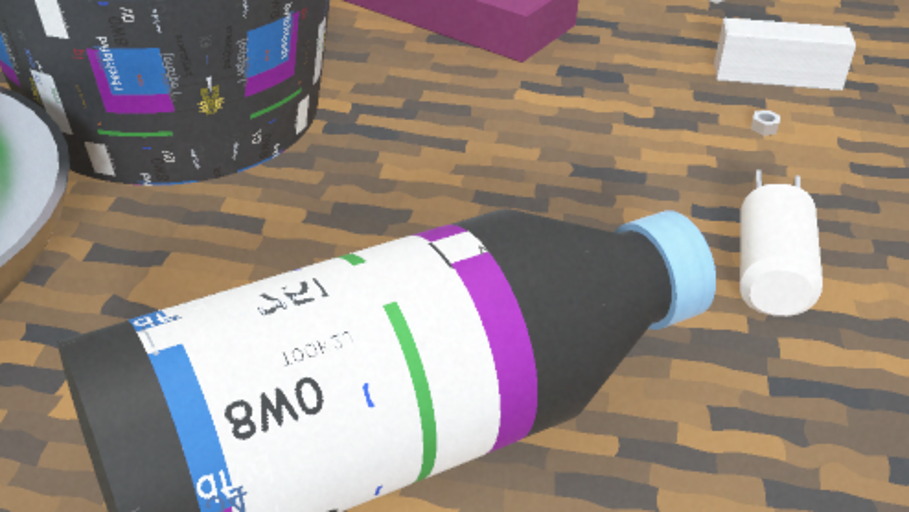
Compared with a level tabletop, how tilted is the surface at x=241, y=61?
about 82°
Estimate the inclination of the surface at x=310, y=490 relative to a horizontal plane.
about 87°
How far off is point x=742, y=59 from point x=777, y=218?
about 13 centimeters
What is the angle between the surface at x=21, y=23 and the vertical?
about 7°
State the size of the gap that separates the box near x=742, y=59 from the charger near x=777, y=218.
about 9 centimeters
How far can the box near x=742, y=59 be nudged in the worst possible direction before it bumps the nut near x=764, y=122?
about 3 centimeters
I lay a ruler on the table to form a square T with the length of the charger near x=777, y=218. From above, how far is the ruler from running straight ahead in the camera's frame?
about 78°
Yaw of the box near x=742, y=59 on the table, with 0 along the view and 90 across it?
about 85°
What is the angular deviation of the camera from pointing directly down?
about 52°
